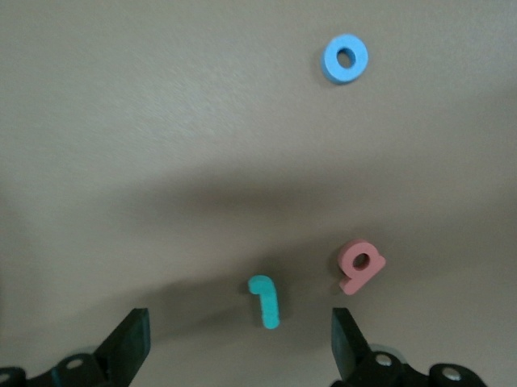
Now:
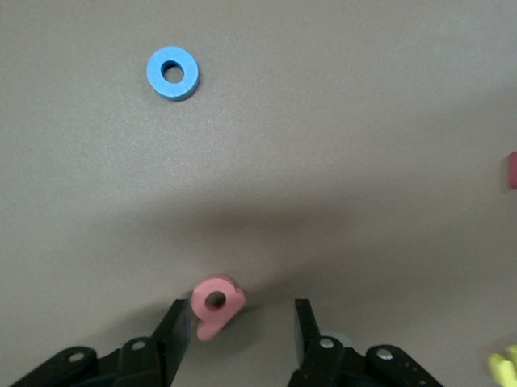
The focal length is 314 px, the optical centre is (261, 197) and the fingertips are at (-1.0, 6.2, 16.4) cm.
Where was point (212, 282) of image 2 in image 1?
[360, 245]
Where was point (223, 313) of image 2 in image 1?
[366, 273]
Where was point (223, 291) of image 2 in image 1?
[368, 254]
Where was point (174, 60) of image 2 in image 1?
[350, 47]
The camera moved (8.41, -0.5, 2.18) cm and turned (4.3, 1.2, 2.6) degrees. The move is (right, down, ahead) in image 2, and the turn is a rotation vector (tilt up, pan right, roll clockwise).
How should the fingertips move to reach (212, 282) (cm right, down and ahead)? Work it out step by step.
Same point in image 1: (360, 245)
Lens distortion: small
Corrected for the turn = (360, 245) rotated by (-4.3, -1.2, -2.6) degrees = (357, 265)
Parallax in x = 357 − 212 = 145 px
Pixels from centre = 357 − 261 = 96 px
Depth = (focal length × move right − pixels from centre × move ahead) ÷ parallax = (314 × 8.41 − 96 × 2.18) ÷ 145 = (2640.74 − 209.28) ÷ 145 = 2431.46 ÷ 145 = 16.8 cm
Right of the camera = (x − centre x) × depth ÷ focal length = (212 − 261) × 16.8 ÷ 314 = -2.6 cm
Down from the camera = (y − centre y) × depth ÷ focal length = (282 − 197) × 16.8 ÷ 314 = 4.5 cm
From the fingertips = (right, down, depth) − fingertips = (-2.6, 4.5, 16.8) − (-1.0, 6.2, 16.4) = (-1.6, -1.7, 0.4) cm
Is that point where the fingertips would close? maybe
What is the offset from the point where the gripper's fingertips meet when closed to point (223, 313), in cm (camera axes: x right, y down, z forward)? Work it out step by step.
Same point in image 1: (366, 273)
Lens distortion: small
Corrected for the turn = (366, 273) rotated by (-4.3, -1.2, -2.6) degrees = (365, 293)
Parallax in x = 365 − 223 = 142 px
Pixels from centre = 365 − 261 = 104 px
Depth = (focal length × move right − pixels from centre × move ahead) ÷ parallax = (314 × 8.41 − 104 × 2.18) ÷ 142 = (2640.74 − 226.72) ÷ 142 = 2414.02 ÷ 142 = 17.0 cm
Right of the camera = (x − centre x) × depth ÷ focal length = (223 − 261) × 17.0 ÷ 314 = -2.1 cm
Down from the camera = (y − centre y) × depth ÷ focal length = (313 − 197) × 17.0 ÷ 314 = 6.3 cm
From the fingertips = (right, down, depth) − fingertips = (-2.1, 6.3, 17.0) − (-1.0, 6.2, 16.4) = (-1.1, 0.1, 0.6) cm
Is that point where the fingertips would close? maybe
